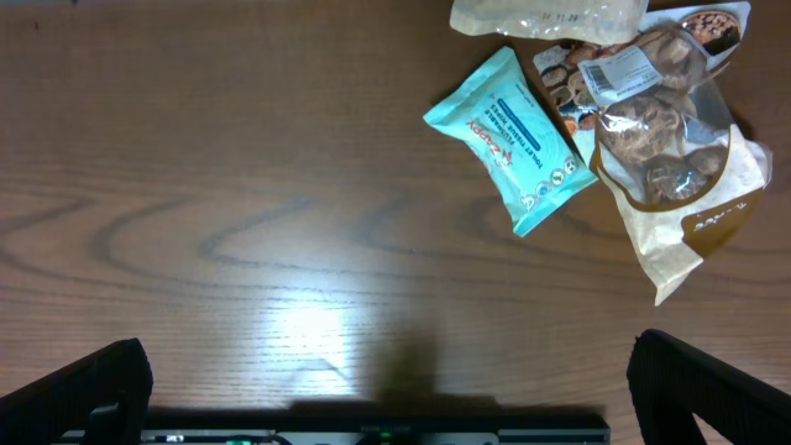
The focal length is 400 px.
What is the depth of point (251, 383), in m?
0.37
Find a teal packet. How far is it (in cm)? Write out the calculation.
Position in the image: (490, 115)
Endpoints: (465, 80), (562, 203)
Span in pixels = sqrt((562 - 465)**2 + (203 - 80)**2) = 157 px
Actual span ~ 12.4 cm
Depth = focal length * actual span / span in pixels = 400 * 12.4 / 157 = 31.6 cm
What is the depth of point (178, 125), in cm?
33.7
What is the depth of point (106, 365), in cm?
7.7
